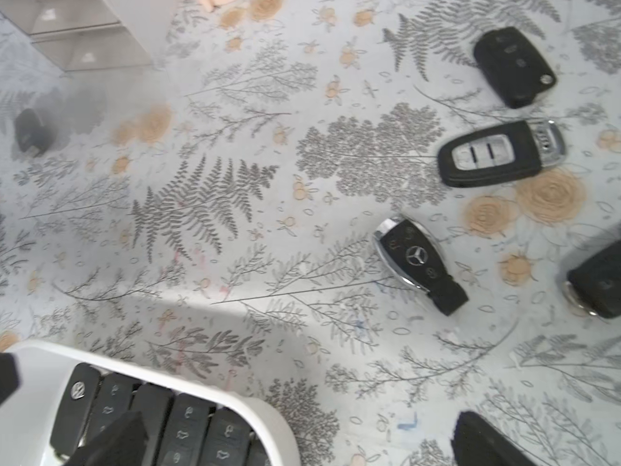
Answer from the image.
Once the photo is flipped top to bottom, which side of the frame holds the black fob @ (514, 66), left or right? Format: JSON -> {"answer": "right"}
Suppose the picture were reflected as in a mirror. Where would the black fob sit relative to the gripper, left or right? Format: JSON -> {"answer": "left"}
If the image centre were the origin and the x-axis pointed left, would the glossy black-and-silver car key @ (409, 251)'s x value be negative or positive? Format: JSON -> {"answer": "negative"}
